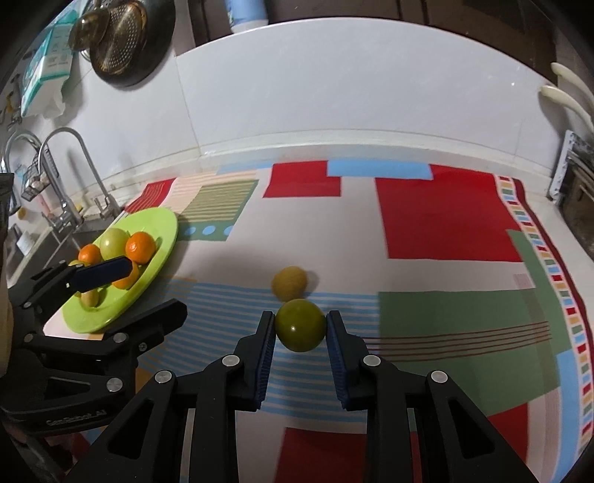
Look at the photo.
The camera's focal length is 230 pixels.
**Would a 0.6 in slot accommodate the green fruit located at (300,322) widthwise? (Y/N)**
N.

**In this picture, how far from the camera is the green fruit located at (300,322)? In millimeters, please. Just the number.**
107

